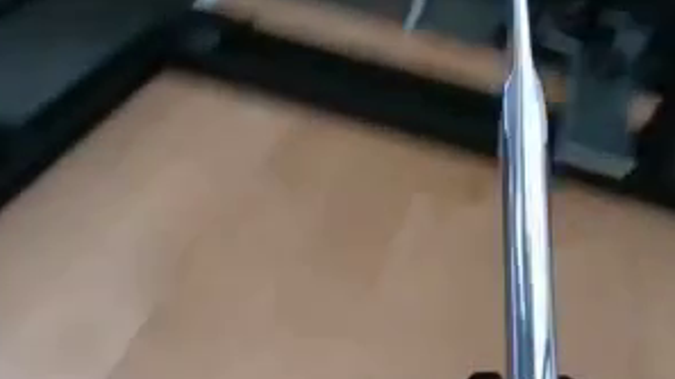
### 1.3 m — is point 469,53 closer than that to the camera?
yes

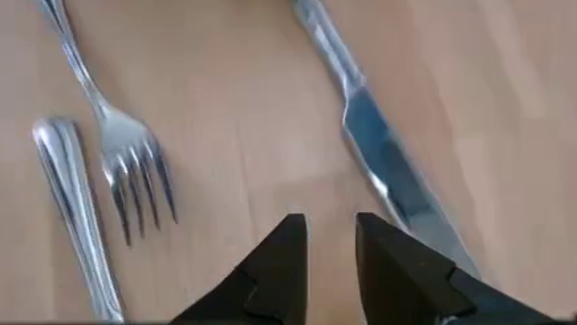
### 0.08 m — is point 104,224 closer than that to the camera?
no

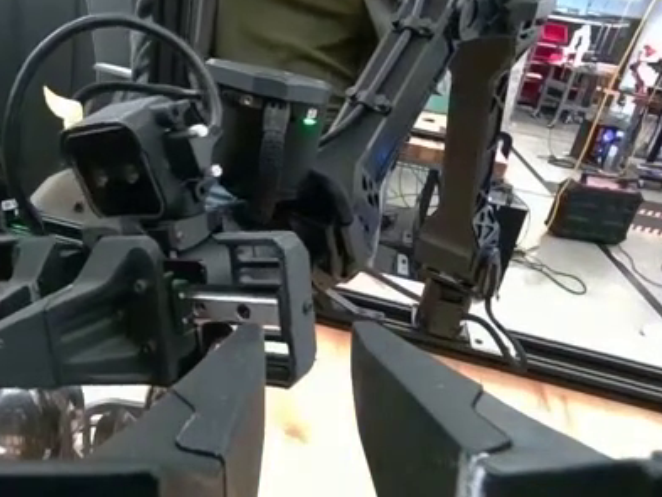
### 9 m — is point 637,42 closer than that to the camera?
yes

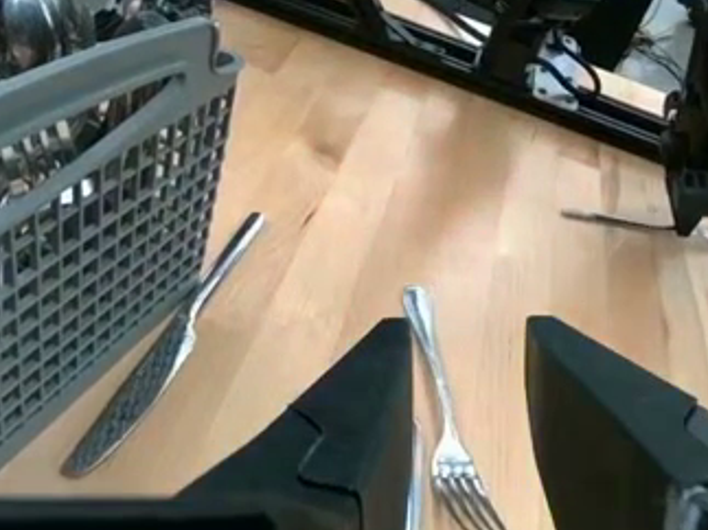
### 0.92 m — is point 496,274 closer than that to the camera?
yes

